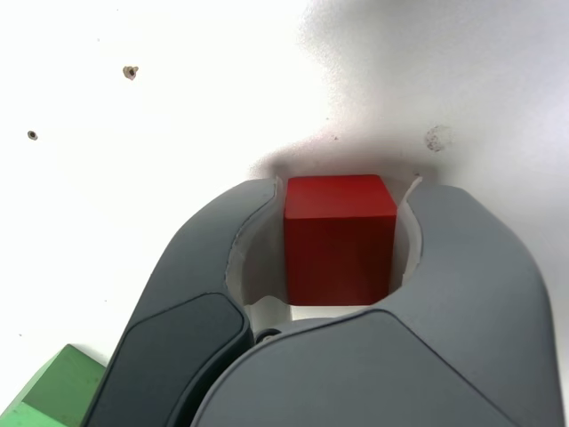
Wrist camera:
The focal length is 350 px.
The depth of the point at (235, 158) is 15 cm.
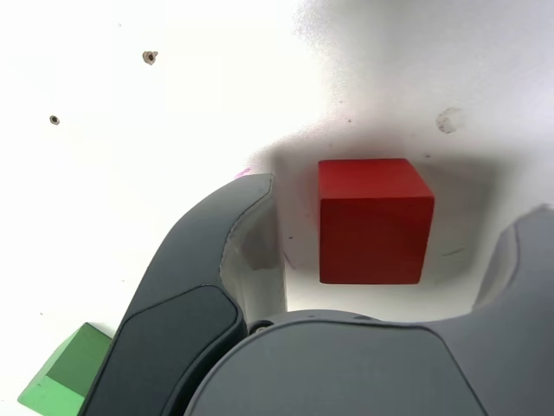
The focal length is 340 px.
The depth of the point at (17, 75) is 15 cm.
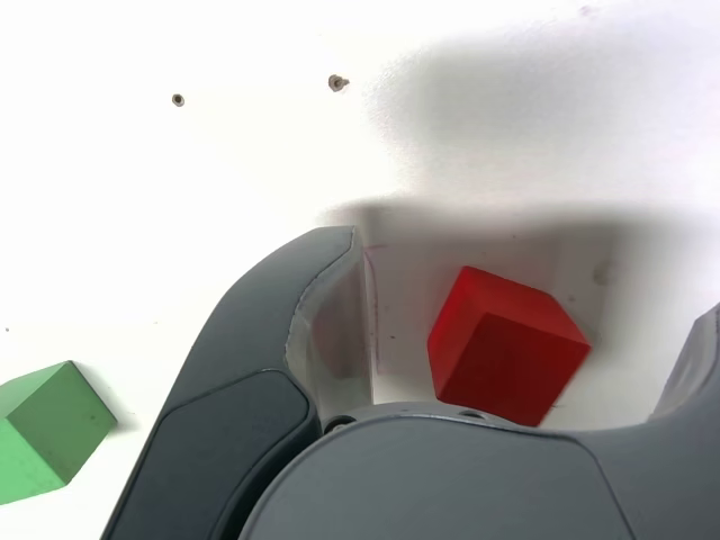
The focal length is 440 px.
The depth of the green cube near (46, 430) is 18 cm.
